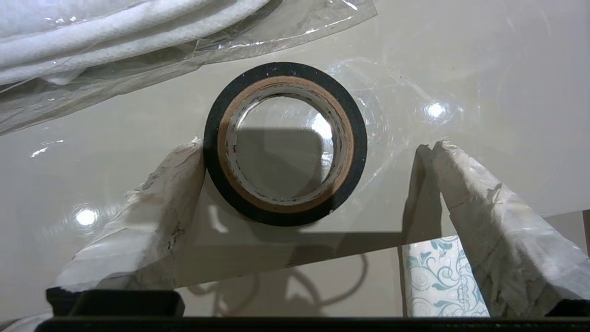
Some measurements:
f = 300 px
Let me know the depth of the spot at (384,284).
~34.7 cm.
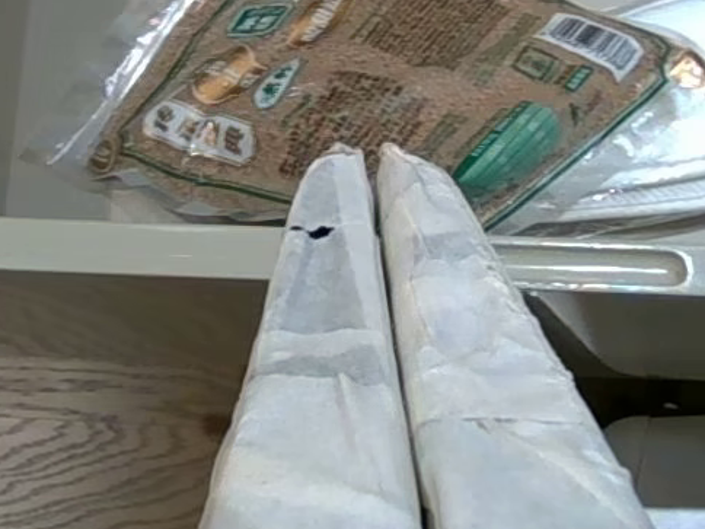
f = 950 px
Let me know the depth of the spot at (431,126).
~47.7 cm.
